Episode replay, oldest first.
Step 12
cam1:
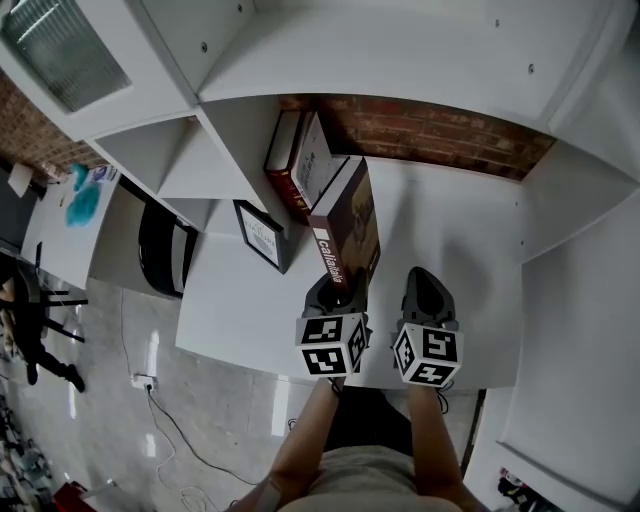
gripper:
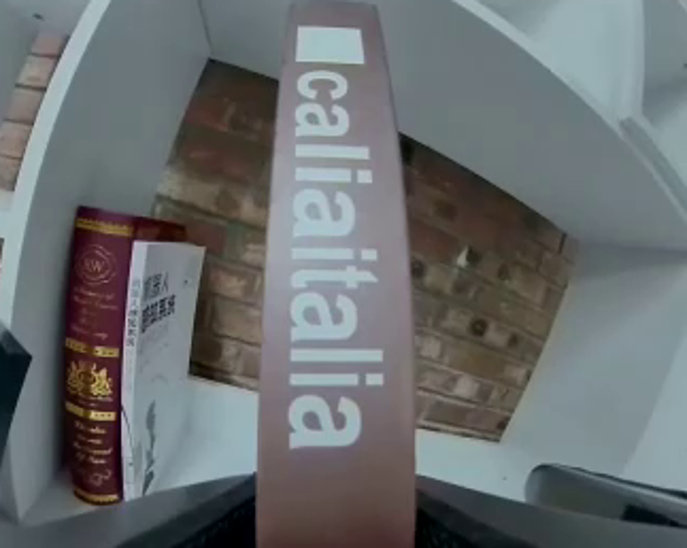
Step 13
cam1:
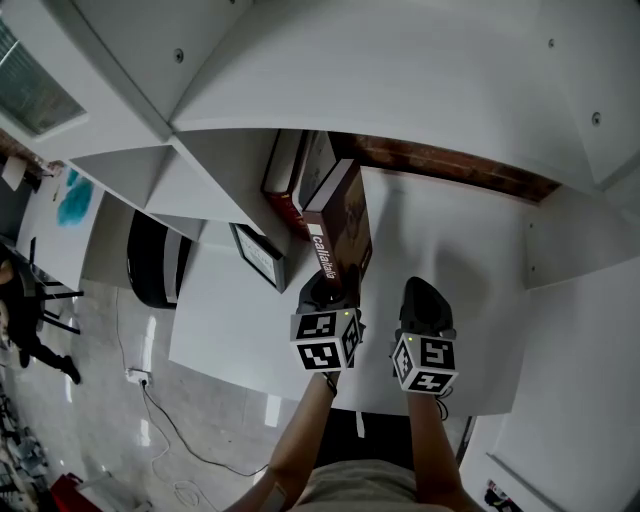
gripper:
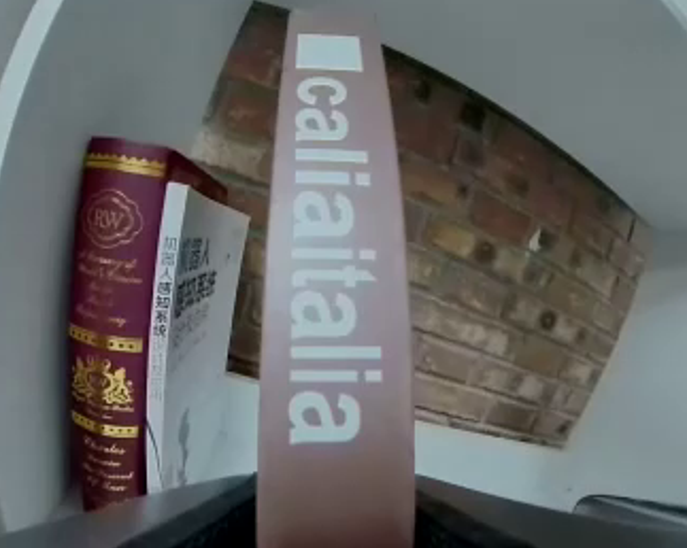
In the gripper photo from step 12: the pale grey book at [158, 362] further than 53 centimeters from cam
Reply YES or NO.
NO.

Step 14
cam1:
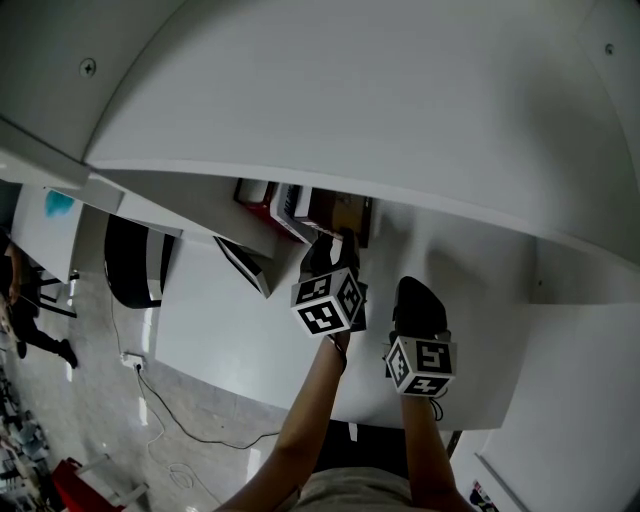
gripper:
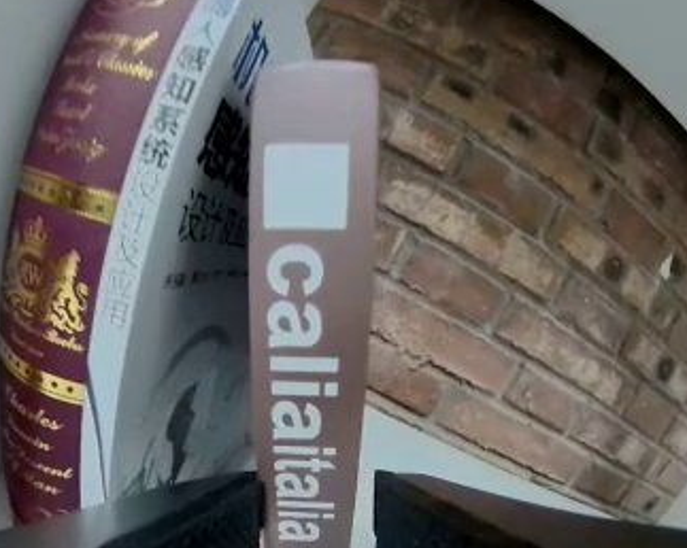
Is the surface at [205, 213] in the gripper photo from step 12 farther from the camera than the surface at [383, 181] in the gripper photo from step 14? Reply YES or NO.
YES.

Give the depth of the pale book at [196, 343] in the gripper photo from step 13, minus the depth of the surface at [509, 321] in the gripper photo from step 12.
-39.6 centimeters.

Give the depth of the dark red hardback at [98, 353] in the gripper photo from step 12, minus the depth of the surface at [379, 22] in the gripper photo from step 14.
-11.0 centimeters.

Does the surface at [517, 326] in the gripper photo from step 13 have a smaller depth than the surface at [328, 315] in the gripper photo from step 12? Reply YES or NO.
NO.

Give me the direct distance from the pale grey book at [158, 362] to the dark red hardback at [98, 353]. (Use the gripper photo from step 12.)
~7.4 centimeters.

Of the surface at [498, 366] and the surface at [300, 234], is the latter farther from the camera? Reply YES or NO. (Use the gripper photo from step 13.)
NO.

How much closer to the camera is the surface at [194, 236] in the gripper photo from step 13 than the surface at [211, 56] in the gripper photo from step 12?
19.4 centimeters.

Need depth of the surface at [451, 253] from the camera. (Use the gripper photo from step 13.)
~46.2 centimeters.

